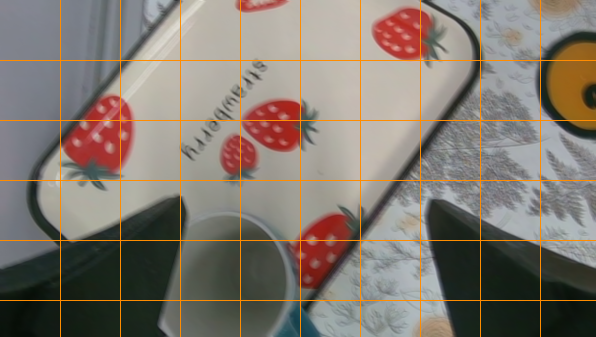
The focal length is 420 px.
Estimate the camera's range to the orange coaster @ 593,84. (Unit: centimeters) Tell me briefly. The orange coaster @ 593,84 is at a depth of 32.3 centimetres.
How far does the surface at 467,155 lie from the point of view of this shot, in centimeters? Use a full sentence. From where the picture was taken, the surface at 467,155 is about 33.0 centimetres away.
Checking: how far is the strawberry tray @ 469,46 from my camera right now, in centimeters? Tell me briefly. The strawberry tray @ 469,46 sits 33.1 centimetres from the camera.
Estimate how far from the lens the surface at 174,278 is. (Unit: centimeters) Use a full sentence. Seen from the camera, the surface at 174,278 lies at a depth of 24.6 centimetres.
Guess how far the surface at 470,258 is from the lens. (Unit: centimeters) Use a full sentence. The photo places the surface at 470,258 at a depth of 10.8 centimetres.
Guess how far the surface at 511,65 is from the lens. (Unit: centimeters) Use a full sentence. The surface at 511,65 has a depth from the camera of 33.8 centimetres.
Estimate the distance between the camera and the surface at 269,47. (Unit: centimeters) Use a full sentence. From the lens, the surface at 269,47 is about 37.4 centimetres away.
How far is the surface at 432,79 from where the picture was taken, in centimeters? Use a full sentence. From where the picture was taken, the surface at 432,79 is about 34.2 centimetres away.
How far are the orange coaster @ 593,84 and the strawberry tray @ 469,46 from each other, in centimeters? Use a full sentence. The orange coaster @ 593,84 and the strawberry tray @ 469,46 sit about 10.4 centimetres from each other.
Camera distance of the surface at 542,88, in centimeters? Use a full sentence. Along the camera's viewing axis, the surface at 542,88 is 33.0 centimetres out.
